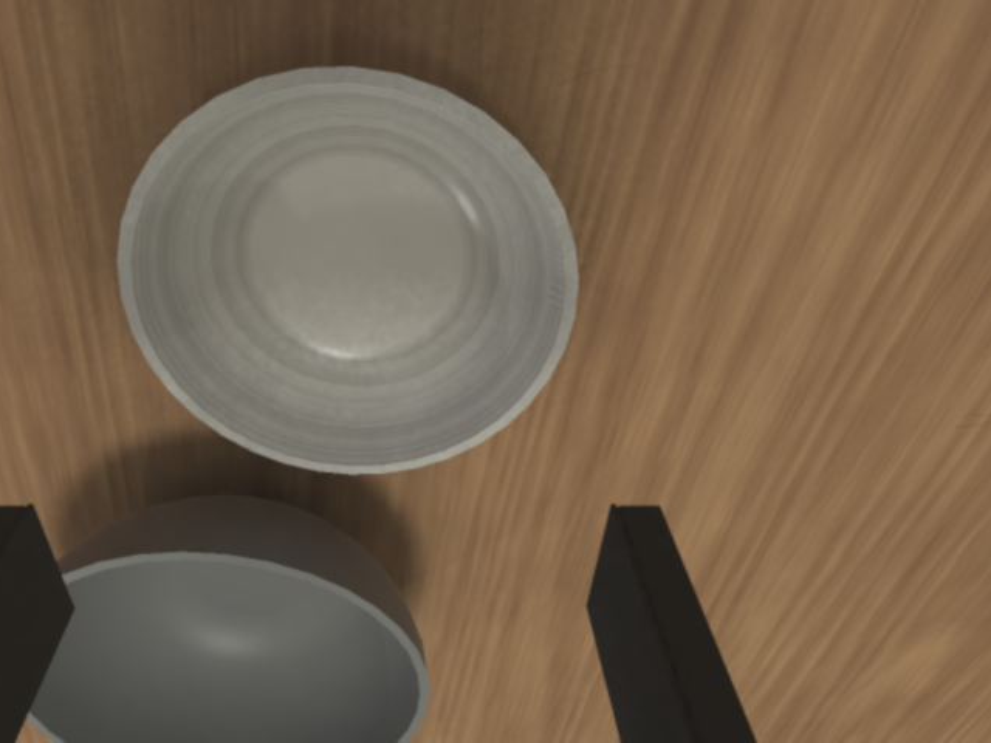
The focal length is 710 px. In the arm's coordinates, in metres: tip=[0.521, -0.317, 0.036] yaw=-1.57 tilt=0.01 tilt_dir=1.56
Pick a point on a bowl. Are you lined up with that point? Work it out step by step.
Bowl: pixel (347, 270)
Going straight down, the gripper lands at: (365, 261)
Error right in the image ~ -0.005 m
Error up in the image ~ -0.003 m
Image right, in the arm's axes = (cos(yaw), sin(yaw)) = (cos(-1.57), sin(-1.57)) = (0.001, -1.000)
Image up, in the arm's axes = (-sin(yaw), cos(yaw)) = (1.000, 0.001)
Move = error right * image right + error up * image up = -0.005 * (0.001, -1.000) + (-0.003) * (1.000, 0.001) = (-0.003, 0.005) m
New position = tip + move = (0.521, -0.317) + (-0.003, 0.005) = (0.518, -0.312) m
Length of the move = sqrt((-0.003)**2 + 0.005**2) = 0.006 m
Lined up (within 0.02 m)? 0.006 < 0.02, so yes
